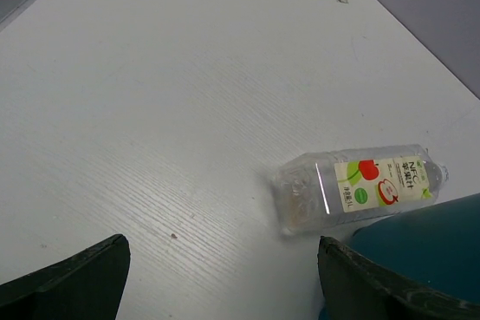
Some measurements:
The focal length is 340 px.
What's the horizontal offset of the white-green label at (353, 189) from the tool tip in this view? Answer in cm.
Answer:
13 cm right
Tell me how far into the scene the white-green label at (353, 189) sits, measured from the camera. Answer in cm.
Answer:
34 cm
